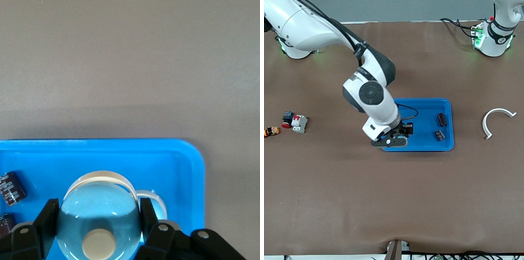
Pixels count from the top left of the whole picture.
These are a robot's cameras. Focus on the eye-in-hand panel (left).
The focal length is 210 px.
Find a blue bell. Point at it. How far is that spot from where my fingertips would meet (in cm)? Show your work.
Where the fingertips would meet: at (98, 207), depth ≈ 16.4 cm
Blue bell: at (99, 216), depth ≈ 12.3 cm
Forward = object depth − fingertip depth = 12.3 − 16.4 = -4.1 cm
Right of the fingertips ≈ 0.3 cm
Down from the fingertips ≈ -0.9 cm
Total distance = √(forward² + right² + down²) = √((-4.1)² + 0.3² + (-0.9)²) = 4.2 cm
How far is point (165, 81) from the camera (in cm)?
27.1
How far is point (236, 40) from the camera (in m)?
0.25
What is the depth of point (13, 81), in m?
0.32
